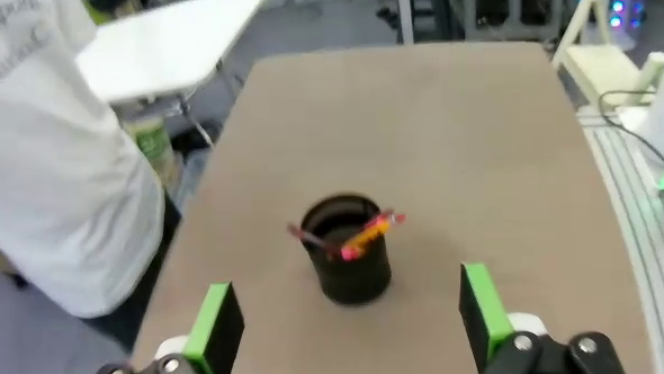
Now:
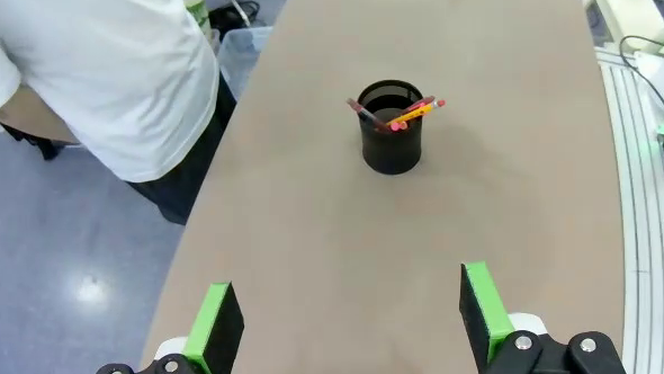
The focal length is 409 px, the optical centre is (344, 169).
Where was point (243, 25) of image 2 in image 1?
[208, 149]
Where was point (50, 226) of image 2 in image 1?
[26, 359]
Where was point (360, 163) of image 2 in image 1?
[319, 295]
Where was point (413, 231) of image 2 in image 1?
[392, 371]
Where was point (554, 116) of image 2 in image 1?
[543, 200]
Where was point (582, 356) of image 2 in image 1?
on the gripper
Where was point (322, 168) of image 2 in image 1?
[275, 305]
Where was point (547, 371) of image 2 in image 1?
on the gripper
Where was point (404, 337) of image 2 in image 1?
out of view
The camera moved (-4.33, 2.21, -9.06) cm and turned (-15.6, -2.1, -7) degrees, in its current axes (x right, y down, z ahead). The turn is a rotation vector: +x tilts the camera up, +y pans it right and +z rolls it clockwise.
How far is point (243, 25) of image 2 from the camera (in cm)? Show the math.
Same point in image 1: (208, 149)
Lens distortion: too large to triangulate
Estimated depth ≈ 209.3 cm
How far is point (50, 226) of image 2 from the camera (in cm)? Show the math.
Same point in image 1: (26, 359)
Lens distortion: too large to triangulate
Estimated depth ≈ 169.1 cm
